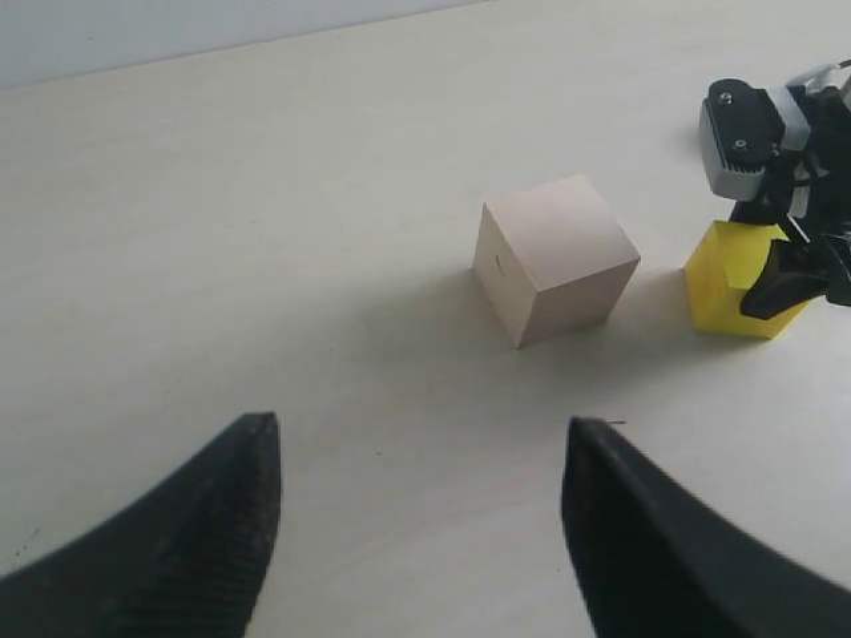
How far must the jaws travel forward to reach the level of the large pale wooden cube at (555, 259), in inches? roughly 12.0 in
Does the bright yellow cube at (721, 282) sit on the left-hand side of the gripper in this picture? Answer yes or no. no
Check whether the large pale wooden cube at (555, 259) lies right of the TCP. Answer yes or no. yes
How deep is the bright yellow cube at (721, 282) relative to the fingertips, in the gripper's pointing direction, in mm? roughly 328 mm
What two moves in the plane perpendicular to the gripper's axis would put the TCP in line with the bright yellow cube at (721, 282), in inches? right 8.1 in, down 3.3 in
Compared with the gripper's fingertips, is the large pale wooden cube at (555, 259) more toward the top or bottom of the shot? top
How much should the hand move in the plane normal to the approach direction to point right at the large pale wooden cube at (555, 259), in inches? right 3.3 in, down 2.3 in
